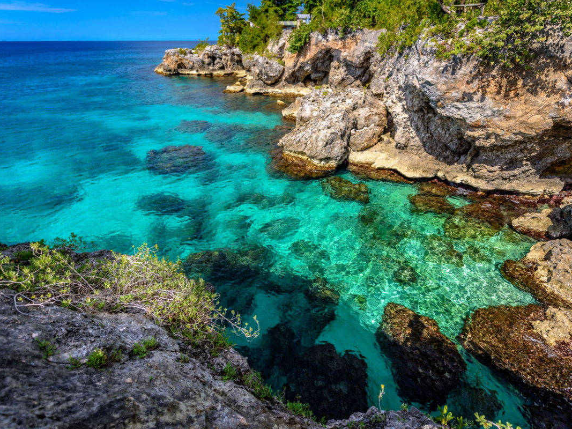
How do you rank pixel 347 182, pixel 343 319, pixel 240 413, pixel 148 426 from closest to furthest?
pixel 148 426
pixel 240 413
pixel 343 319
pixel 347 182

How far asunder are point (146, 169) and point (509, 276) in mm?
21416

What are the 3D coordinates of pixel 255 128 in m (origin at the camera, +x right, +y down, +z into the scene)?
(-3.04, -8.53, 27.41)

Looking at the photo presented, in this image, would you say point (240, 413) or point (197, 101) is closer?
point (240, 413)

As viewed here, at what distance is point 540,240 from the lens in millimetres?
13043

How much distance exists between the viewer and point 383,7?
72.4 ft

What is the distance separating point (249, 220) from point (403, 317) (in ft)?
28.0

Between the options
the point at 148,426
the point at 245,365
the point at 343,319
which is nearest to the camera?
the point at 148,426

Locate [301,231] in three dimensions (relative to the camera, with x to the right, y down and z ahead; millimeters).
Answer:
(728, 861, 14197)

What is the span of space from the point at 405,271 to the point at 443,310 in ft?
6.56

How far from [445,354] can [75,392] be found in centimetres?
946

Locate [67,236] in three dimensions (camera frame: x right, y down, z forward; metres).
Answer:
(-10.73, 1.09, 13.08)

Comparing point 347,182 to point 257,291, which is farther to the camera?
point 347,182

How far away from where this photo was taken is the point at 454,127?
16.0 metres

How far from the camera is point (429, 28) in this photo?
15653 millimetres

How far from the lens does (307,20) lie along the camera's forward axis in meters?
35.4

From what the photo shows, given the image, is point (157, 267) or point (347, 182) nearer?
point (157, 267)

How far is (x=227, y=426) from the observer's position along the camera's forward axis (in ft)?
13.6

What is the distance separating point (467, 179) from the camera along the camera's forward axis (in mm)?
16594

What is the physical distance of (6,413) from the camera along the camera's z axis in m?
2.80

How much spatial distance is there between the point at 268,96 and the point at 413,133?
26.4 m

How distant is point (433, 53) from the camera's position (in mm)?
14909

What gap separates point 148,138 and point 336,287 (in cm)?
2231
